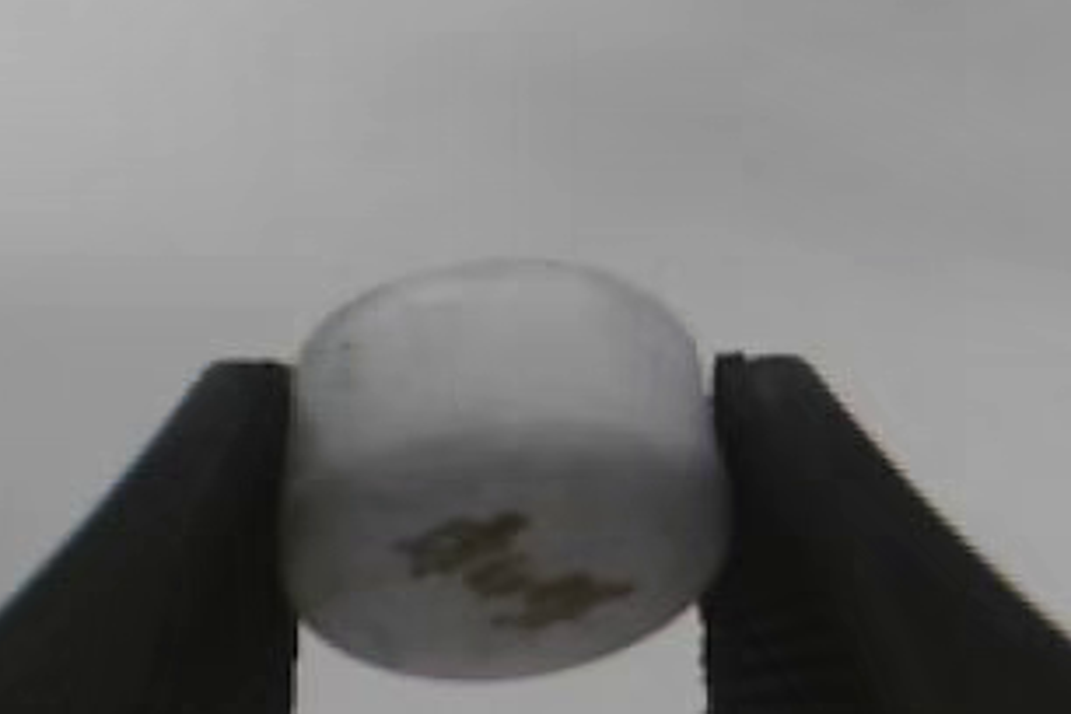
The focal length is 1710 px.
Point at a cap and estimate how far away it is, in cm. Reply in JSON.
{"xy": [509, 463], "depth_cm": 9.9}
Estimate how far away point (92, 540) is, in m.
0.092
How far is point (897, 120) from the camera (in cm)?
31.6
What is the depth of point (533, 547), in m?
0.101
